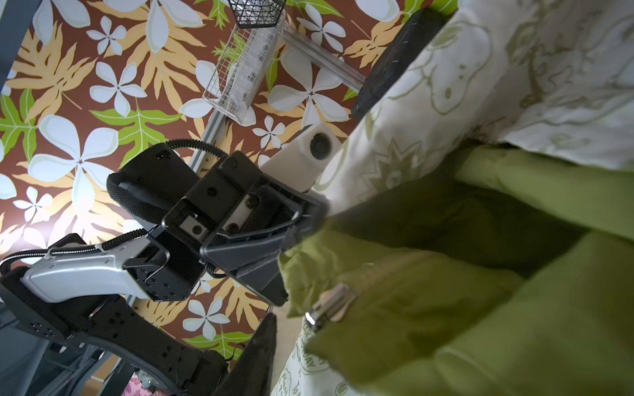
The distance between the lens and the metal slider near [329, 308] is 8.0 centimeters.
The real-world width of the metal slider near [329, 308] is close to 1.0 centimeters.
